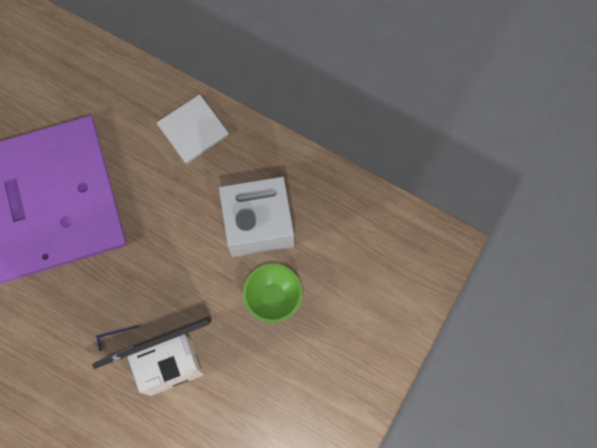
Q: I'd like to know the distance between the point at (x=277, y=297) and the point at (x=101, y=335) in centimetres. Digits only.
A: 25.4
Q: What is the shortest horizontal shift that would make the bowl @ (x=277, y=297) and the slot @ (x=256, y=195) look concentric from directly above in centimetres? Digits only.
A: 13.1
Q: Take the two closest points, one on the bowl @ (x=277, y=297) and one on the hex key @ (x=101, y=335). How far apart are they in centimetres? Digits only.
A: 15.4
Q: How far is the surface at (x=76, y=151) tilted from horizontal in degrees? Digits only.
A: 0
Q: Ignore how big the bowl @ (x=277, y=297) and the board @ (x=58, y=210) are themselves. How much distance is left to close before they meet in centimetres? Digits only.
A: 18.4
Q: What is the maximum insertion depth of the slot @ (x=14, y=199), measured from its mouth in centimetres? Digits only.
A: 1.1
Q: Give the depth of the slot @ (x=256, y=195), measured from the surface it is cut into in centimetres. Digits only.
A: 1.6
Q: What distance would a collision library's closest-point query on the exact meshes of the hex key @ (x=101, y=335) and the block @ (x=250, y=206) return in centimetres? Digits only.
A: 16.3
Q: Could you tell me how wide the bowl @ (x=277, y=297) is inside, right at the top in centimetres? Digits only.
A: 7.5
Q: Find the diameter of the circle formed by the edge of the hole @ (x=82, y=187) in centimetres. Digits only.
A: 1.6
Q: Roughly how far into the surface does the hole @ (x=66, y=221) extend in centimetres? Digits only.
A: 0.5
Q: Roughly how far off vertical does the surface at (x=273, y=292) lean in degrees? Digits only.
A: 90
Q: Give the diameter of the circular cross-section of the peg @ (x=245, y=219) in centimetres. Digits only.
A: 2.8
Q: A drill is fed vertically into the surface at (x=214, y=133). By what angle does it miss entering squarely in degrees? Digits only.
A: 0
